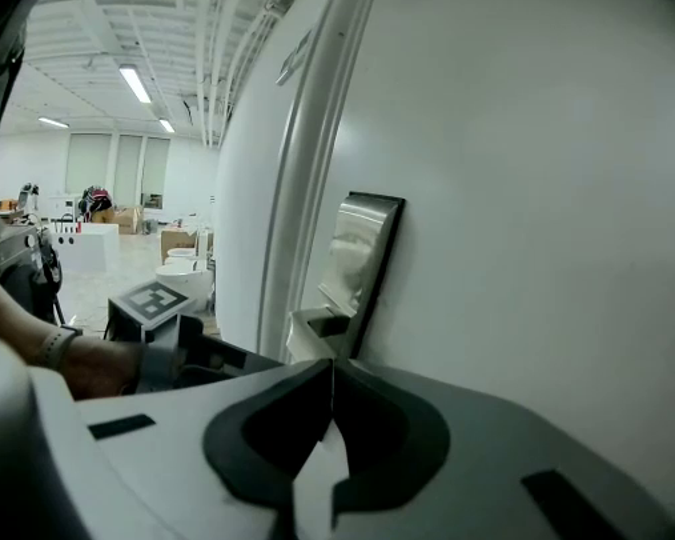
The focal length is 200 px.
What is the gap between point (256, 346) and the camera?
0.403m

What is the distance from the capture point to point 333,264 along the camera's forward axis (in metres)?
0.205

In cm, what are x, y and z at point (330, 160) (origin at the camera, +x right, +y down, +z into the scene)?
(-0.8, -13.9, 23.6)

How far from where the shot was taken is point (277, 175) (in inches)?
11.90

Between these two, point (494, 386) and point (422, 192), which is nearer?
point (494, 386)

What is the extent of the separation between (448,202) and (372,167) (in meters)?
0.088

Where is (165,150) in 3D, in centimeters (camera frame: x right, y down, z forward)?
(-382.6, -264.1, 321.1)

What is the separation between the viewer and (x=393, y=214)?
15.2 centimetres

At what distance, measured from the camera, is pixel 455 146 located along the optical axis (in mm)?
110

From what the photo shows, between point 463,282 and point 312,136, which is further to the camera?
point 312,136

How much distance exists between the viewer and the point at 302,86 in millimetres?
248

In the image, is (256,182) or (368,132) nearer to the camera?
(368,132)

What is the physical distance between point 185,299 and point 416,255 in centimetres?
21.7

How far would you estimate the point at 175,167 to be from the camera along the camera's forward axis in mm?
3406

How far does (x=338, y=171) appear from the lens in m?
0.222

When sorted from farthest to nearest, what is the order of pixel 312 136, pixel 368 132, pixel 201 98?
pixel 201 98 > pixel 312 136 > pixel 368 132

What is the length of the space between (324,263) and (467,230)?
16.6 centimetres

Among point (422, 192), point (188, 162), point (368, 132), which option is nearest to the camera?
point (422, 192)

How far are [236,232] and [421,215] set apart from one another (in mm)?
816

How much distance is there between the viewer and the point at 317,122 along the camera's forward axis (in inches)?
9.54

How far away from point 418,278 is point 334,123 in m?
0.223

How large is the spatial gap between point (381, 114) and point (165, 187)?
531.7 centimetres

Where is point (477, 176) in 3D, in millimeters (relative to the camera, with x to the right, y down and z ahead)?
(86, -57, 102)
